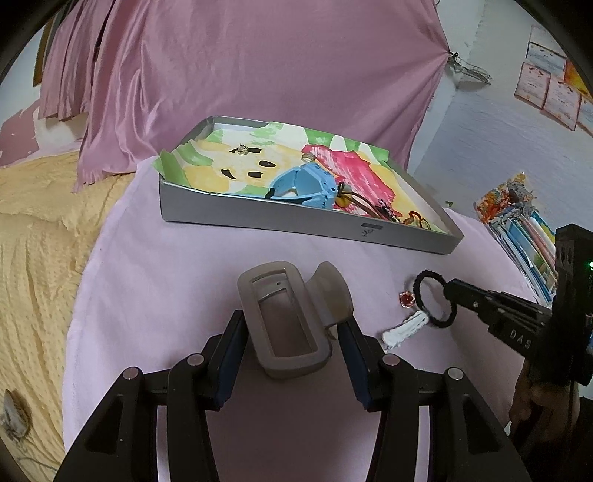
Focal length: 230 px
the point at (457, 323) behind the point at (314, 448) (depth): 3.7 inches
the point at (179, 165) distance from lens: 7.5 inches
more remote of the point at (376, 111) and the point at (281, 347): The point at (376, 111)
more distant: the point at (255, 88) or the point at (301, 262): The point at (255, 88)
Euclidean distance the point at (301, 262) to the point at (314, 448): 5.1 inches
